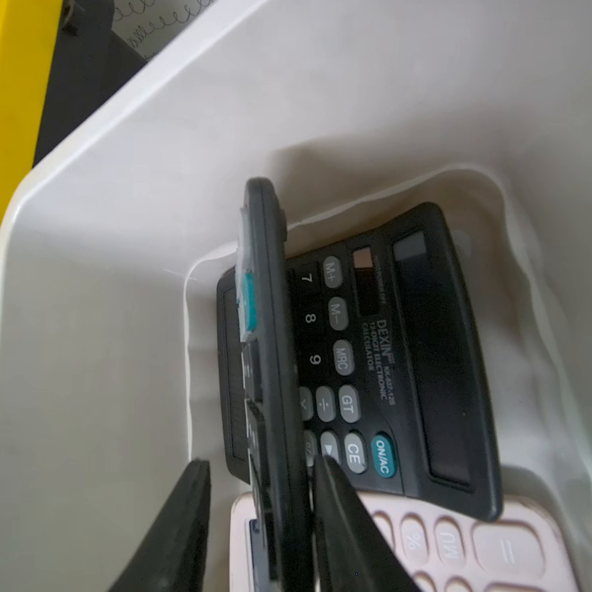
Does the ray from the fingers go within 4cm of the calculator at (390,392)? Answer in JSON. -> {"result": false}
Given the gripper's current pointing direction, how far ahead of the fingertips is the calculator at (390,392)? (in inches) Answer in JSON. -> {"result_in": 2.2}
